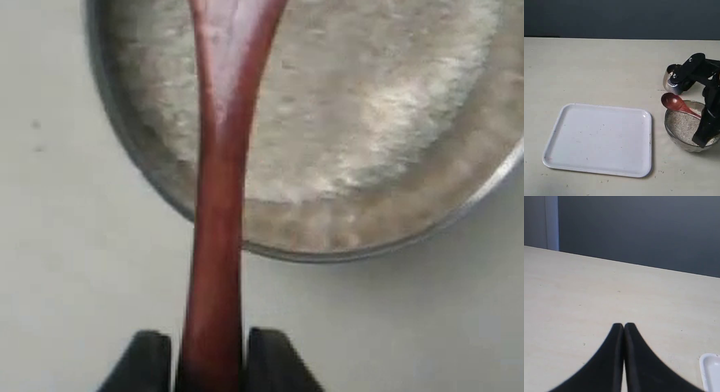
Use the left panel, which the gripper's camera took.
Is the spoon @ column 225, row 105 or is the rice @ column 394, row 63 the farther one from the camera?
The rice is more distant.
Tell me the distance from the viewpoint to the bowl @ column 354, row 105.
22.0 centimeters or so.
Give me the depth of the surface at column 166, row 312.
Roughly 27.3 centimeters from the viewpoint.
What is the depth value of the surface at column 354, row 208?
The surface at column 354, row 208 sits about 23.0 centimeters away.
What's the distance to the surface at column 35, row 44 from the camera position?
Close to 22.8 centimeters.
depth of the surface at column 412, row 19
The depth is 21.6 centimeters.
